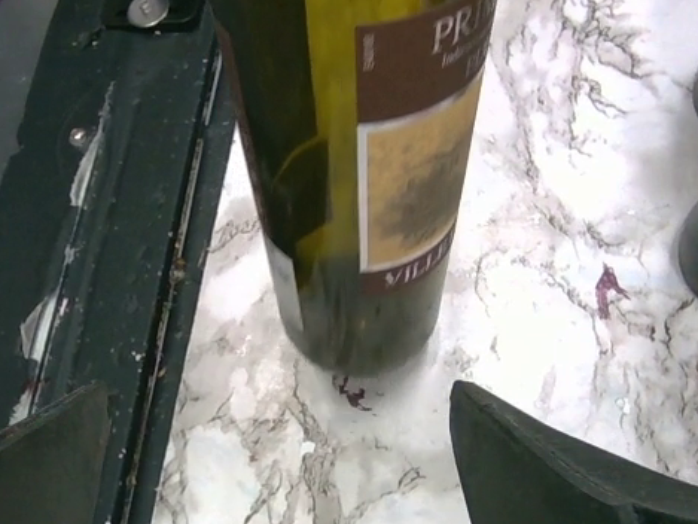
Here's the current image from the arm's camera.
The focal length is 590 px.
In order to align with the brown PRIMITIVO label at (418, 61), should the arm translate left or right? Tell me briefly.
Answer: The answer is right.
Is the wine bottle at (356, 58) positioned less than 38mm from the arm's fingertips? True or false?
Answer: False.
